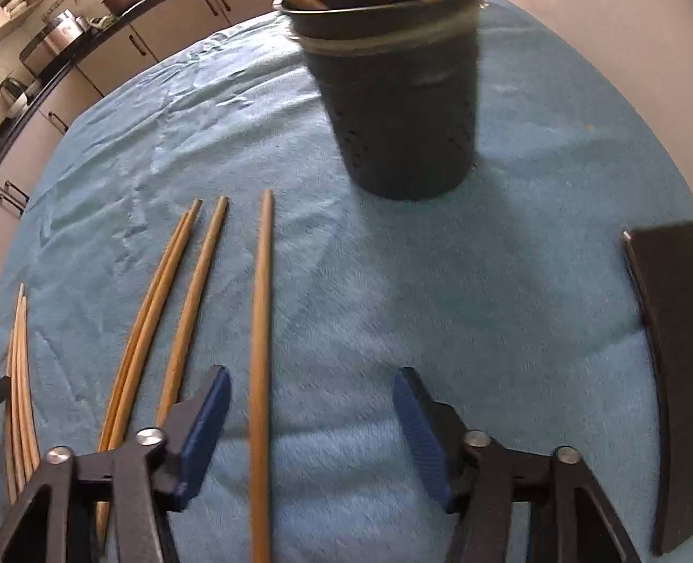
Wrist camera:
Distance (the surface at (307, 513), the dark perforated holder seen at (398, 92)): 0.16 m
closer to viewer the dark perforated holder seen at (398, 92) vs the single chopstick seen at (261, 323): the dark perforated holder
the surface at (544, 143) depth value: 0.16 m
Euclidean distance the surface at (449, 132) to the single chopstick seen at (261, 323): 0.12 m
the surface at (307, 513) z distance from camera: 0.11 m
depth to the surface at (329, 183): 0.18 m
